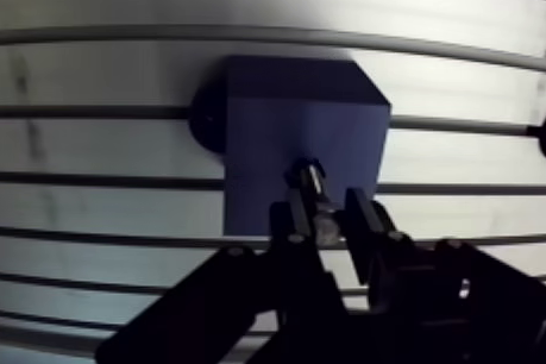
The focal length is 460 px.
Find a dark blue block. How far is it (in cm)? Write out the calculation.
Pixel: (307, 112)
Edge pixels: (226, 146), (381, 147)
Size in the image = sqrt((381 - 226)^2 + (147 - 146)^2) = 155 px
True size: about 7.3 cm
Depth = focal length * true size / size in the image = 460 * 7.3 / 155 = 21.7 cm
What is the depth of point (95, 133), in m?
0.279
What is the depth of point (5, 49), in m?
0.248
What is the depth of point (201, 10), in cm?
24.3
